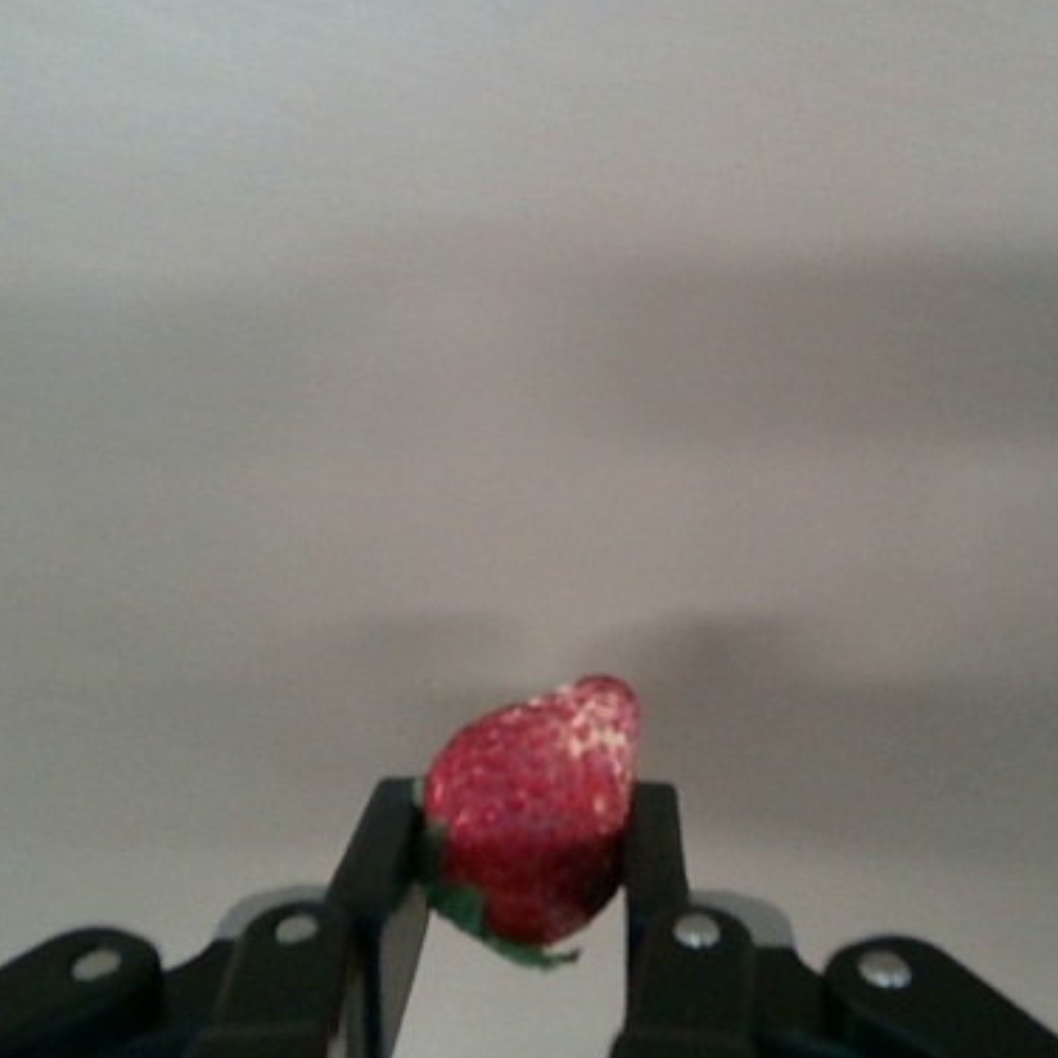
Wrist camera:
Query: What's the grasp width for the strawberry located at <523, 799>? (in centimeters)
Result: 2.6 centimeters.
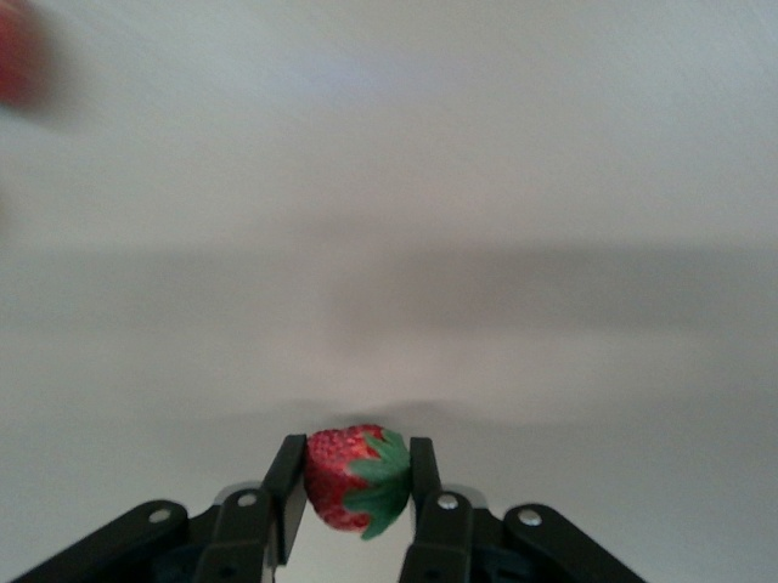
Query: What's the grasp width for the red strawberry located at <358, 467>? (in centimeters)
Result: 3.1 centimeters.
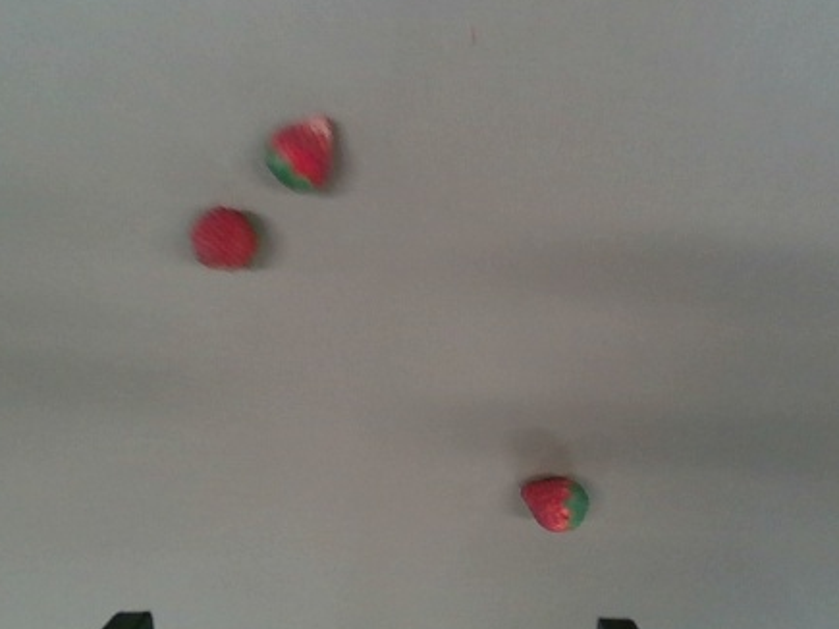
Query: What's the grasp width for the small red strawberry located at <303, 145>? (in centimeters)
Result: 3.1 centimeters.
